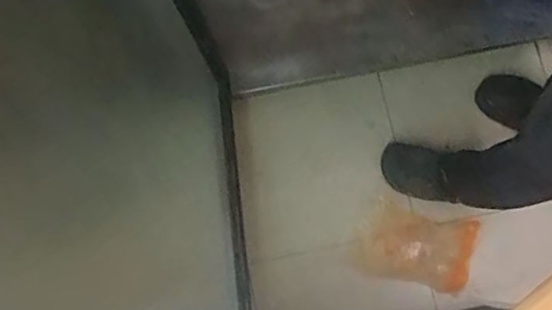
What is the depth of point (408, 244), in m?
1.21
